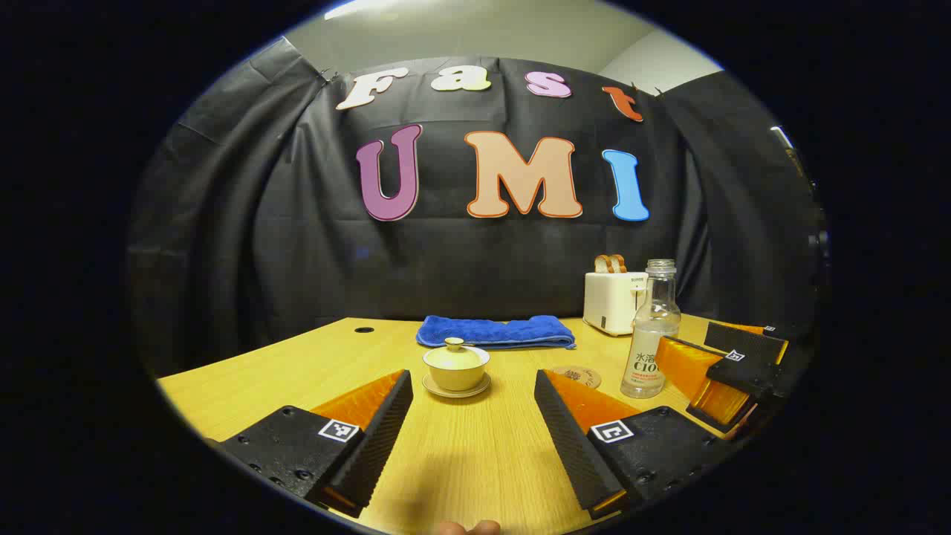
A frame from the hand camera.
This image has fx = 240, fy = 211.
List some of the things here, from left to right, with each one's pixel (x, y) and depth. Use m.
colorful decorative letter: [381, 207], 0.621 m
colorful decorative letter: [498, 160], 0.601 m
blue towel: [545, 330], 0.465 m
round cork coaster: [588, 377], 0.292 m
white toaster: [611, 301], 0.469 m
colorful decorative letter: [629, 206], 0.631 m
clear plastic bottle: [659, 316], 0.201 m

